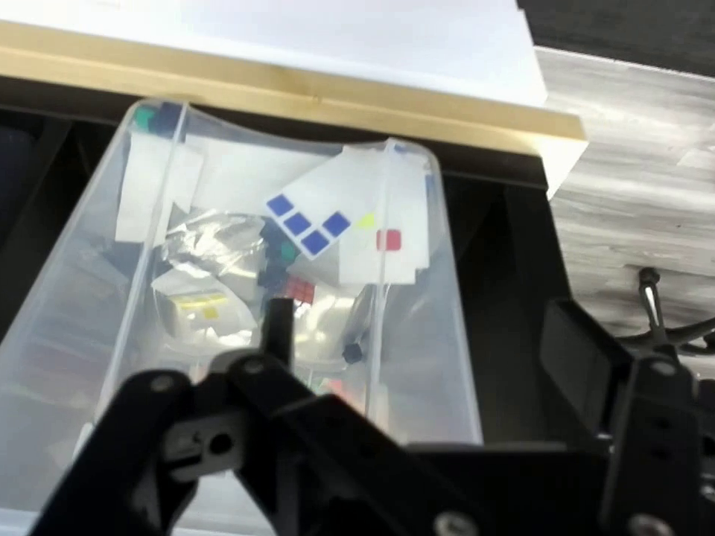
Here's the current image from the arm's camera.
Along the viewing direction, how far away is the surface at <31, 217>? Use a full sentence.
The depth of the surface at <31, 217> is 35cm.
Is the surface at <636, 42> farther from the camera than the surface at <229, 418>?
yes
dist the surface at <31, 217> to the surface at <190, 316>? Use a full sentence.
The 3D distance between the surface at <31, 217> and the surface at <190, 316> comes to 13cm.
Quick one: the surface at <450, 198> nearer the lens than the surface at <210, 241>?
no
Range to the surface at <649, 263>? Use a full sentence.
In this image, the depth of the surface at <649, 263> is roughly 188cm.
